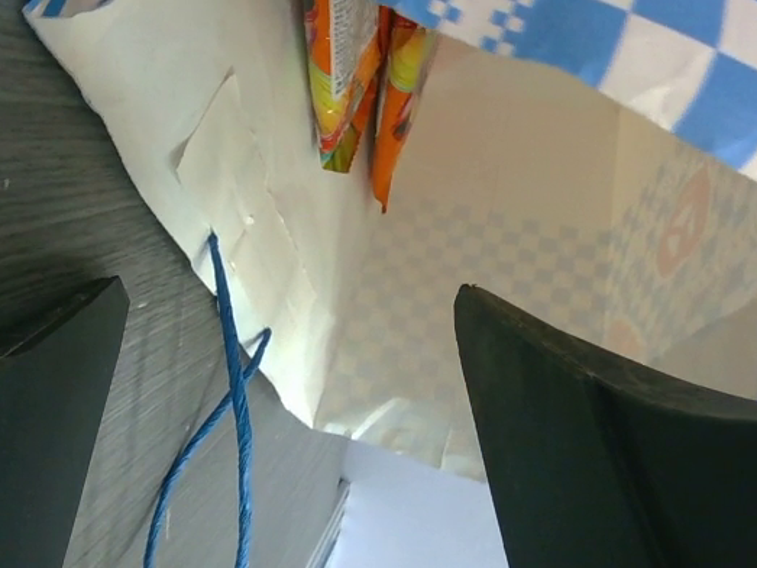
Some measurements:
> Looking at this shot, are the fingertips on the left side of the orange-yellow packet at (413, 41)? Reply YES or NO.
YES.
> Would a rightward motion of the gripper carry it away from the paper bag at (544, 190)? Reply YES or NO.
NO.
> Relative to the photo, should the paper bag at (544, 190) be pushed down or up so it arrives at the orange-yellow packet at (413, 41)?
Up.
